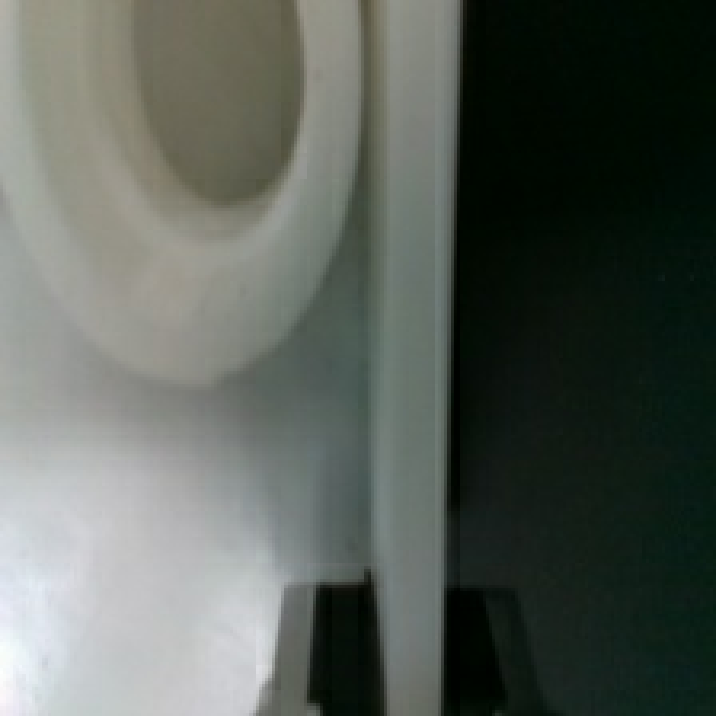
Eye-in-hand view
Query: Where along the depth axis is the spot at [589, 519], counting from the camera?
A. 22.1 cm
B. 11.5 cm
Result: B.
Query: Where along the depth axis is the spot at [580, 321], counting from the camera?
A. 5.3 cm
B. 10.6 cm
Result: B.
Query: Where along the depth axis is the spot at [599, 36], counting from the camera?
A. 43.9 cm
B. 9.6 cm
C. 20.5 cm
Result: B.
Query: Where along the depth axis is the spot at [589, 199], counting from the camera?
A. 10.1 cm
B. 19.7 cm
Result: A.
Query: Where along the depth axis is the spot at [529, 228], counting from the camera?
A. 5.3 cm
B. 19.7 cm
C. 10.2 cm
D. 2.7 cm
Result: C.
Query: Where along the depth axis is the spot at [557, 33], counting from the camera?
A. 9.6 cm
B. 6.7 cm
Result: A.
